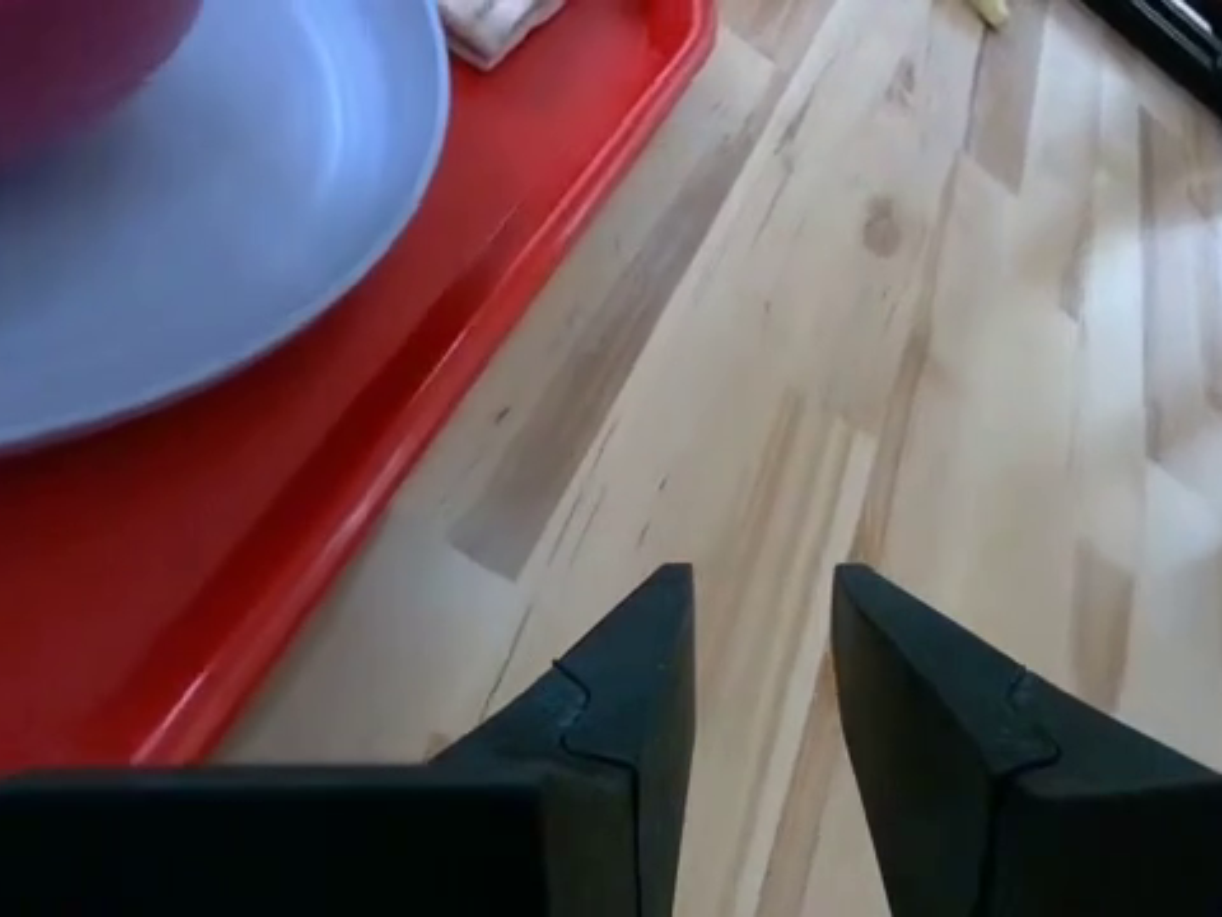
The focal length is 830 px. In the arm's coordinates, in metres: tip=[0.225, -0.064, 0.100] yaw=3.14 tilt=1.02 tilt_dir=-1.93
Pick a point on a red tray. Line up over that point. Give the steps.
Red tray: pixel (108, 569)
Going straight down, the gripper lands at: (513, 770)
Offset right in the picture ≈ -0.089 m
Offset up in the picture ≈ 0.029 m
Picture right, in the arm's axes = (cos(yaw), sin(yaw)) = (cos(3.14), sin(3.14)) = (-1.000, 0.002)
Picture up, in the arm's axes = (-sin(yaw), cos(yaw)) = (-0.002, -1.000)
Move = offset right × picture right + offset up × picture up = -0.089 × (-1.000, 0.002) + 0.029 × (-0.002, -1.000) = (0.089, -0.029) m
Goal = tip + move = (0.225, -0.064) + (0.089, -0.029) = (0.314, -0.093) m
Length of the move = √(0.089² + (-0.029)²) = 0.094 m
Lined up before moving (within 0.02 m)? 0.094 ≥ 0.02, so no
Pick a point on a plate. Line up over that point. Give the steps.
Plate: pixel (95, 278)
Going straight down, the gripper lands at: (513, 770)
Offset right in the picture ≈ -0.113 m
Offset up in the picture ≈ 0.094 m
Picture right, in the arm's axes = (cos(yaw), sin(yaw)) = (cos(3.14), sin(3.14)) = (-1.000, 0.002)
Picture up, in the arm's axes = (-sin(yaw), cos(yaw)) = (-0.002, -1.000)
Move = offset right × picture right + offset up × picture up = -0.113 × (-1.000, 0.002) + 0.094 × (-0.002, -1.000) = (0.113, -0.094) m
Goal = tip + move = (0.225, -0.064) + (0.113, -0.094) = (0.338, -0.158) m
Length of the move = √(0.113² + (-0.094)²) = 0.147 m
Lined up before moving (within 0.02 m)? 0.147 ≥ 0.02, so no
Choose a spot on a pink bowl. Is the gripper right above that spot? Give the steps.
Pink bowl: pixel (6, 72)
Going straight down, the gripper lands at: (513, 770)
Offset right in the picture ≈ -0.118 m
Offset up in the picture ≈ 0.081 m
Picture right, in the arm's axes = (cos(yaw), sin(yaw)) = (cos(3.14), sin(3.14)) = (-1.000, 0.002)
Picture up, in the arm's axes = (-sin(yaw), cos(yaw)) = (-0.002, -1.000)
Move = offset right × picture right + offset up × picture up = -0.118 × (-1.000, 0.002) + 0.081 × (-0.002, -1.000) = (0.118, -0.081) m
Goal = tip + move = (0.225, -0.064) + (0.118, -0.081) = (0.343, -0.145) m
Length of the move = √(0.118² + (-0.081)²) = 0.143 m
Lined up (within 0.02 m)? 0.143 ≥ 0.02, so no
